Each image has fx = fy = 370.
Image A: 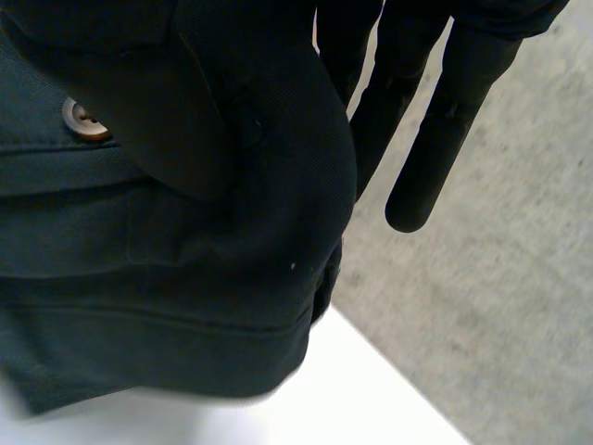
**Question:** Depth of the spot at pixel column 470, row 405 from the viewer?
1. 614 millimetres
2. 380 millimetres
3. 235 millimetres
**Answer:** 1. 614 millimetres

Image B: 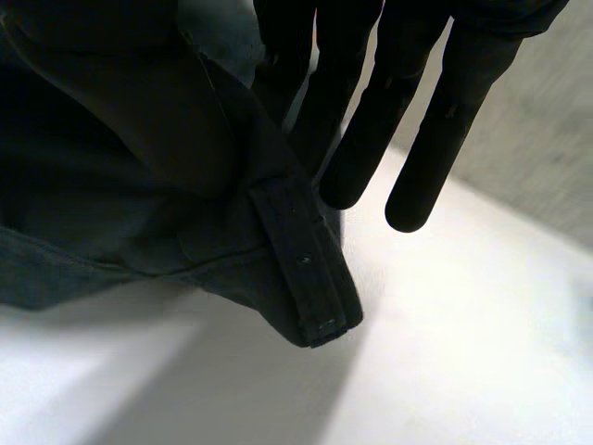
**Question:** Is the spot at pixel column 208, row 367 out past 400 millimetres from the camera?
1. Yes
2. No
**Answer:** 2. No

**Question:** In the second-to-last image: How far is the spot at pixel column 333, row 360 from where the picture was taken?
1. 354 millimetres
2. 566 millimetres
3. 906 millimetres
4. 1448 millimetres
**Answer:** 2. 566 millimetres

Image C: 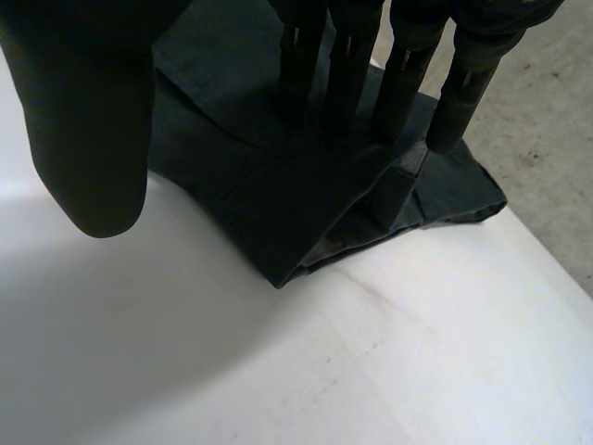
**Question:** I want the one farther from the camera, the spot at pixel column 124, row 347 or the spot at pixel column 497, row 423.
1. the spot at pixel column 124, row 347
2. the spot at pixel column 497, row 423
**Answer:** 2. the spot at pixel column 497, row 423

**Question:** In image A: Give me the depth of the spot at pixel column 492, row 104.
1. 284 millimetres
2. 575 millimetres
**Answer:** 2. 575 millimetres

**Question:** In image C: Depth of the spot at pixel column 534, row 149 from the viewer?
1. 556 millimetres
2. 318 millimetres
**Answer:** 1. 556 millimetres

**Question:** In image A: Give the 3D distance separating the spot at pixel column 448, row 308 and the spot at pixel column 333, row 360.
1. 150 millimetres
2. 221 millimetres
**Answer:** 2. 221 millimetres

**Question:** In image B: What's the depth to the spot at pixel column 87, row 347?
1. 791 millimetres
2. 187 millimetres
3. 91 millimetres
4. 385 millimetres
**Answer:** 2. 187 millimetres

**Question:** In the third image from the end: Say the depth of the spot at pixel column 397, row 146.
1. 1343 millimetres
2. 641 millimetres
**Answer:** 2. 641 millimetres

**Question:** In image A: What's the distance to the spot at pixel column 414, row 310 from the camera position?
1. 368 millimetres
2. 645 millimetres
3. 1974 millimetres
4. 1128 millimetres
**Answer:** 2. 645 millimetres

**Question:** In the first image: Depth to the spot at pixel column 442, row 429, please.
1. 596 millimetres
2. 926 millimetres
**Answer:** 1. 596 millimetres

